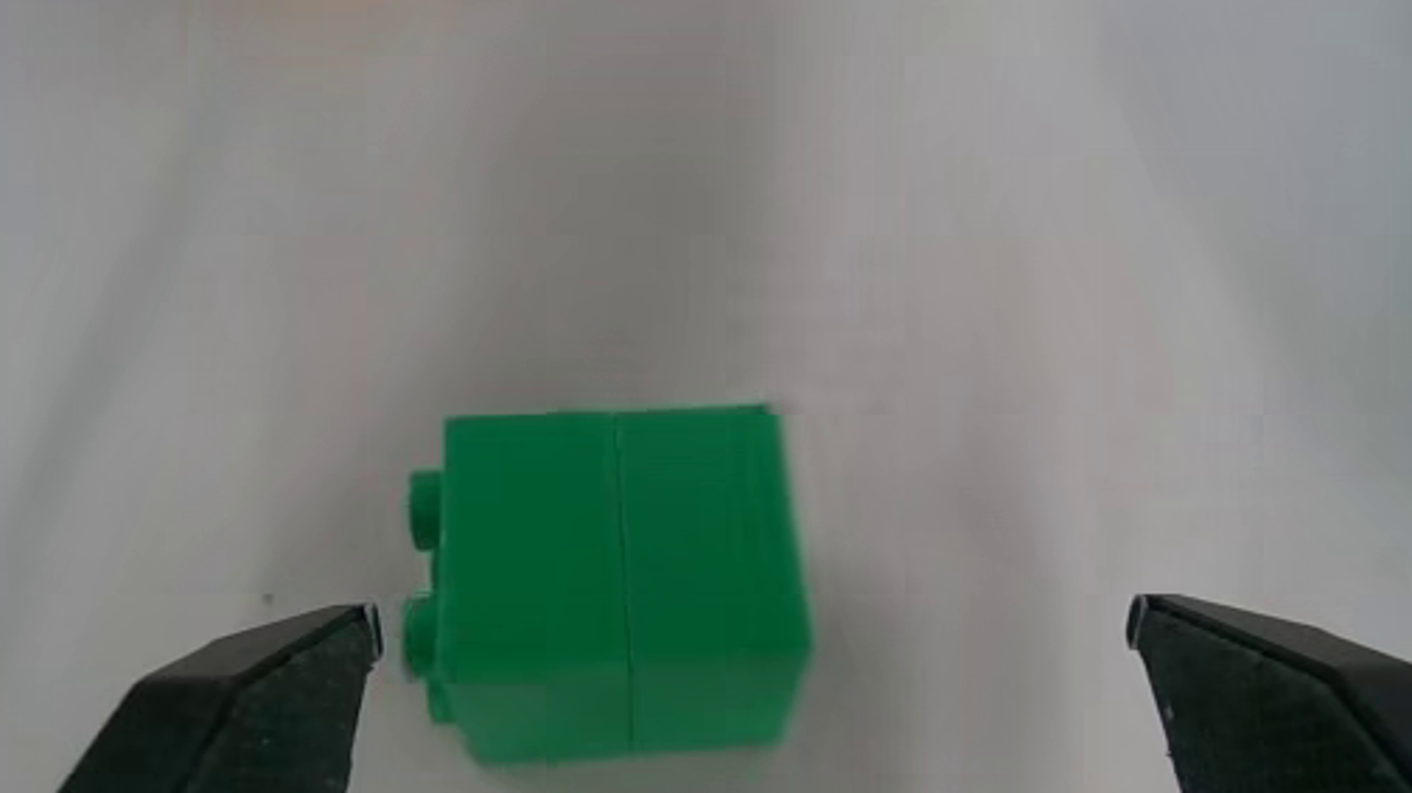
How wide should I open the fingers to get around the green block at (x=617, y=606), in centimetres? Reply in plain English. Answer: Approximately 3.7 cm.
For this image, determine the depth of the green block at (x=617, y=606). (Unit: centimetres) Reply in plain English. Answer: Close to 11.2 cm.
